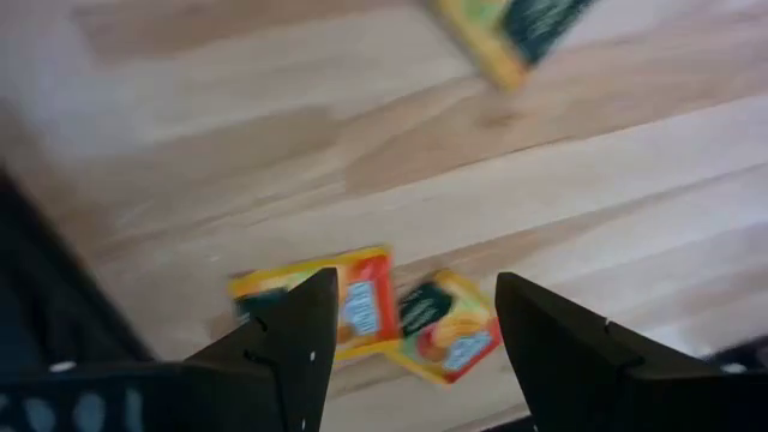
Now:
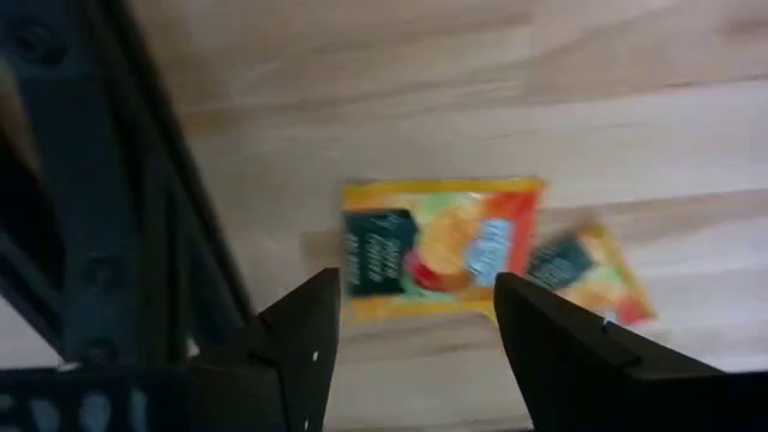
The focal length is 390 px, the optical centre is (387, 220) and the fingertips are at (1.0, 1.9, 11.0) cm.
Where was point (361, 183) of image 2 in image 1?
[243, 275]
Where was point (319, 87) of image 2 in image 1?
[188, 211]
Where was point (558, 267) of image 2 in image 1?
[425, 305]
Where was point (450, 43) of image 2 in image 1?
[280, 167]
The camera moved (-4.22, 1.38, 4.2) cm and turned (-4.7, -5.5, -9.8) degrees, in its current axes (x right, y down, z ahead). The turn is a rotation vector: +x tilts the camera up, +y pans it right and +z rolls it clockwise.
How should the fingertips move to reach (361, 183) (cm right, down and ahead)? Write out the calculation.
Same point in image 1: (243, 275)
Lens distortion: small
Corrected for the turn = (243, 275) rotated by (4.7, 5.5, 9.8) degrees = (280, 220)
Disparity in x = 280 - 361 = -81 px
Pixels from centre = 280 - 387 = -107 px
Depth = (focal length * move right - pixels from centre * move ahead) / disparity = (390 * (-4.22) - (-107) * 4.2) / (-81) = (-1645.8 - (-449.4)) / (-81) = -1196.4 / (-81) = 14.8 cm
Right of the camera = (x - centre x) * depth / focal length = (361 - 387) * 14.8 / 390 = -1.0 cm
Down from the camera = (y - centre y) * depth / focal length = (183 - 220) * 14.8 / 390 = -1.4 cm
Offset = (right, down, depth) - fingertips = (-1.0, -1.4, 14.8) - (1.0, 1.9, 11.0) = (-2.0, -3.3, 3.8) cm
If I closed now, would that point be between the fingertips? no
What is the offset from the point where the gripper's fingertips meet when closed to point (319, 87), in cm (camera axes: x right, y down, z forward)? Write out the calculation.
Same point in image 1: (188, 211)
Lens distortion: small
Corrected for the turn = (188, 211) rotated by (4.7, 5.5, 9.8) degrees = (238, 150)
Disparity in x = 238 - 319 = -81 px
Pixels from centre = 238 - 387 = -149 px
Depth = (focal length * move right - pixels from centre * move ahead) / disparity = (390 * (-4.22) - (-149) * 4.2) / (-81) = (-1645.8 - (-625.8)) / (-81) = -1020 / (-81) = 12.6 cm
Right of the camera = (x - centre x) * depth / focal length = (319 - 387) * 12.6 / 390 = -2.2 cm
Down from the camera = (y - centre y) * depth / focal length = (87 - 220) * 12.6 / 390 = -4.3 cm
Offset = (right, down, depth) - fingertips = (-2.2, -4.3, 12.6) - (1.0, 1.9, 11.0) = (-3.2, -6.2, 1.6) cm
If I closed now, would that point be between the fingertips? no
